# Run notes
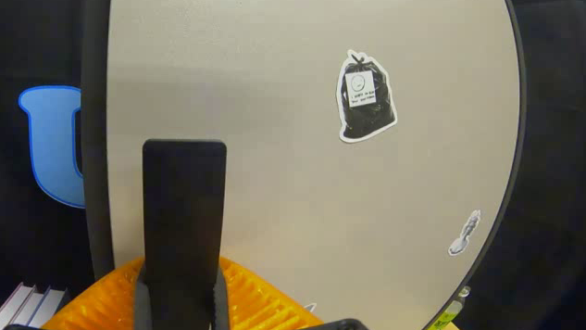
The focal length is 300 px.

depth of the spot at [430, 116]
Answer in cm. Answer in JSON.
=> {"value_cm": 18.7}
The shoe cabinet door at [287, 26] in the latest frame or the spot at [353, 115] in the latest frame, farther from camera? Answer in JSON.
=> {"value": "spot at [353, 115] in the latest frame"}
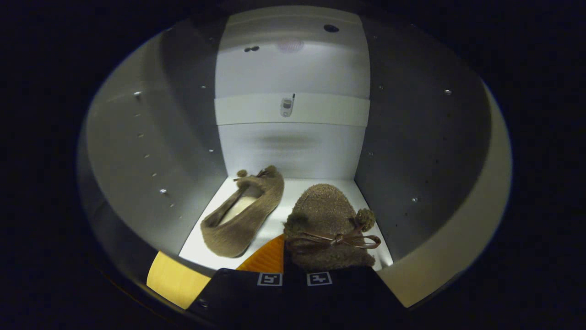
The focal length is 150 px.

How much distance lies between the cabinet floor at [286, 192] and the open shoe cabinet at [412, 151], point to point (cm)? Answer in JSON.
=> {"value_cm": 26.9}
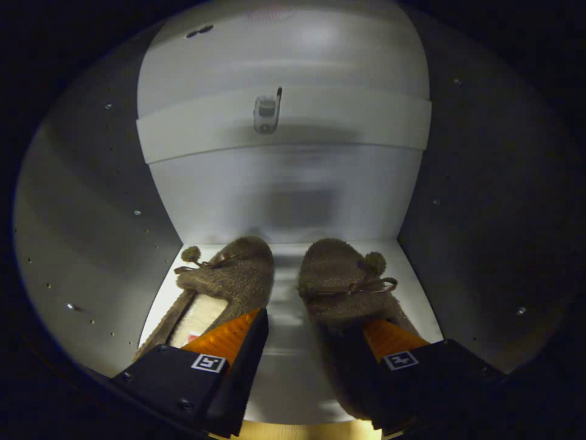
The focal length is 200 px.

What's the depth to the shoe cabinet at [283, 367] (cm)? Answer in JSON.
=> {"value_cm": 13.9}
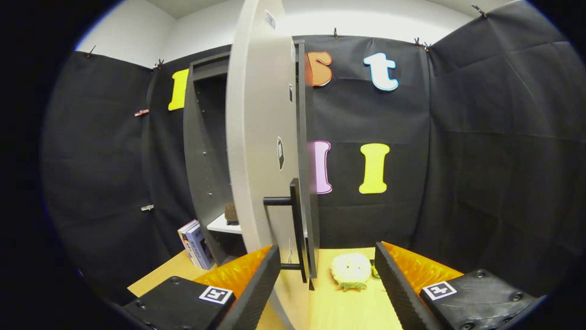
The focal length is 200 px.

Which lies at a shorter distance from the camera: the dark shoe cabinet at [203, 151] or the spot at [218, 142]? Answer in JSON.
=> {"value": "dark shoe cabinet at [203, 151]"}
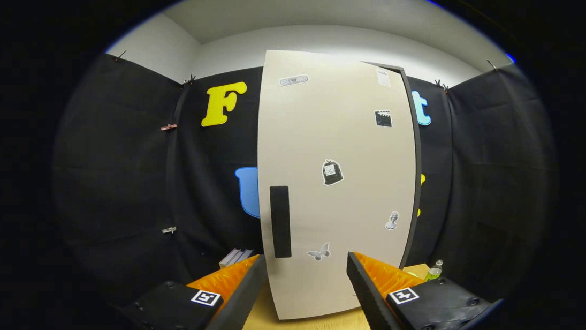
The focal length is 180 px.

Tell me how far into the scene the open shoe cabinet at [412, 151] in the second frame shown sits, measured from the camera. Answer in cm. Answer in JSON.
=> {"value_cm": 15.3}
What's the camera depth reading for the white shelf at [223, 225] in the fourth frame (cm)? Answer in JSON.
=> {"value_cm": 62.8}
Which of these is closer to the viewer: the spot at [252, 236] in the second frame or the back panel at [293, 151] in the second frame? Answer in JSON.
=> {"value": "spot at [252, 236] in the second frame"}
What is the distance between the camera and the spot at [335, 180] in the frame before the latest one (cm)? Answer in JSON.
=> {"value_cm": 102.7}
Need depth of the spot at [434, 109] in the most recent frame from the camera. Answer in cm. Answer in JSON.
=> {"value_cm": 82.5}
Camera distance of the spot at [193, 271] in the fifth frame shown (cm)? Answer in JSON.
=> {"value_cm": 84.0}
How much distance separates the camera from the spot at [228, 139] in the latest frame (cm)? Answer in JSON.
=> {"value_cm": 94.1}
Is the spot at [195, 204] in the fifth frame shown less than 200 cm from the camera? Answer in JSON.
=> {"value": true}
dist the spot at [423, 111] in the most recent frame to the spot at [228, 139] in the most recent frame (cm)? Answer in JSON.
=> {"value_cm": 120.1}
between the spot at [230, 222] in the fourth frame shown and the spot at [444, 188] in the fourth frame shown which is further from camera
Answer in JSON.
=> {"value": "spot at [444, 188] in the fourth frame shown"}
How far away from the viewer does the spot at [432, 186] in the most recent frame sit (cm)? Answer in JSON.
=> {"value_cm": 82.0}
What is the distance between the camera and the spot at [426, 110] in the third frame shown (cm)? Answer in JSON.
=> {"value_cm": 15.3}
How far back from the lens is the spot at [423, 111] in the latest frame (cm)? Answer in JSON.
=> {"value_cm": 83.5}
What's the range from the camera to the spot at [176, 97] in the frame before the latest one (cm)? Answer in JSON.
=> {"value_cm": 104.9}
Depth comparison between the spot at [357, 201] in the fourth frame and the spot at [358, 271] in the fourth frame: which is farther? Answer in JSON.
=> {"value": "spot at [357, 201] in the fourth frame"}
